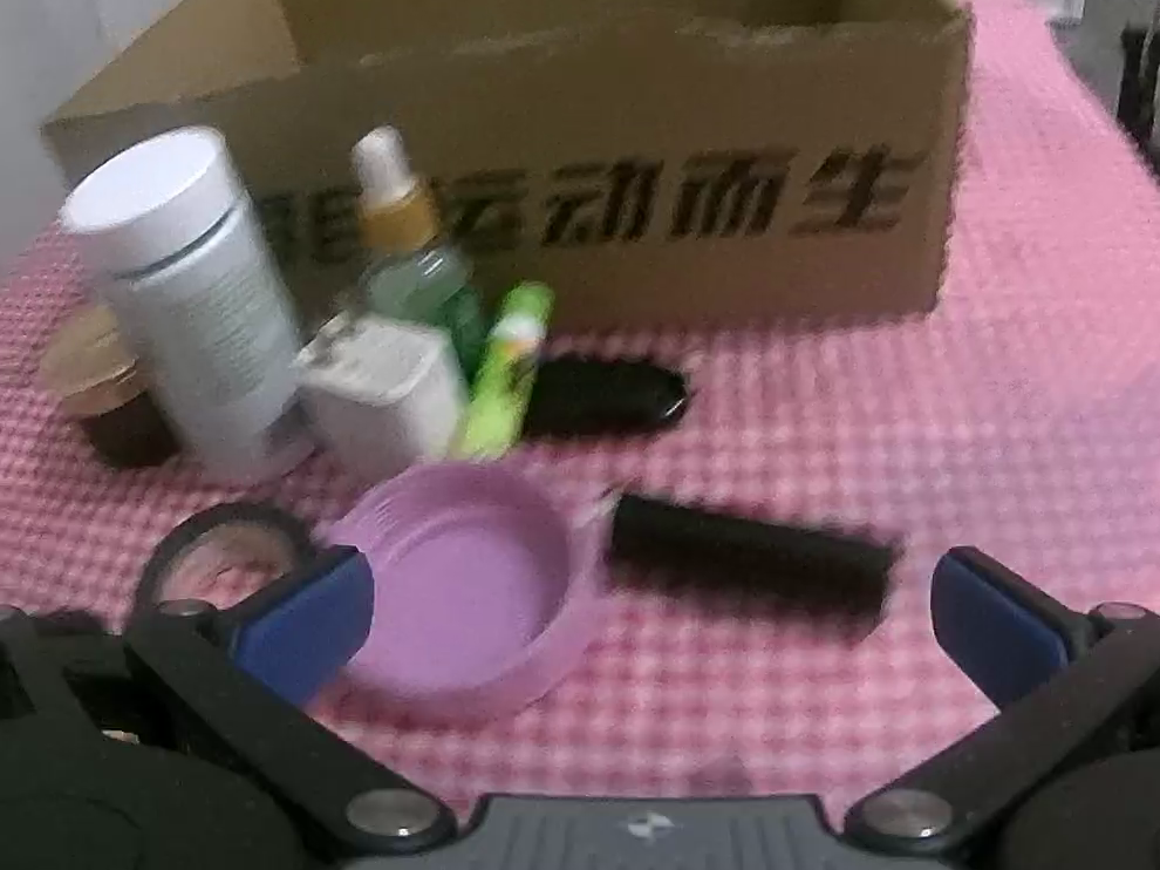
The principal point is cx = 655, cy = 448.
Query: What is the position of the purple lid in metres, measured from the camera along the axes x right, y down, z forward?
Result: -0.051, 0.067, 0.240
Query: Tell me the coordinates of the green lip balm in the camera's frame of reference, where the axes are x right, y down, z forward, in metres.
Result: -0.044, 0.004, 0.271
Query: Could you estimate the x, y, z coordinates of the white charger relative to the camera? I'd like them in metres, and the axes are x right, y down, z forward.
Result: -0.072, 0.009, 0.239
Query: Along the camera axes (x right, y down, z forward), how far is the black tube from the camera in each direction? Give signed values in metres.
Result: 0.027, 0.055, 0.233
